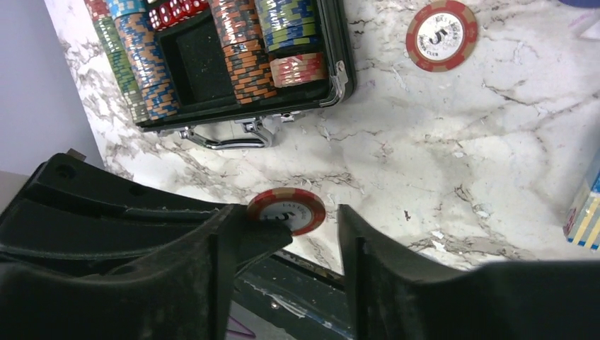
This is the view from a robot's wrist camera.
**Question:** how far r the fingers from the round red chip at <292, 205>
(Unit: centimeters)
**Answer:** around 0.3 centimeters

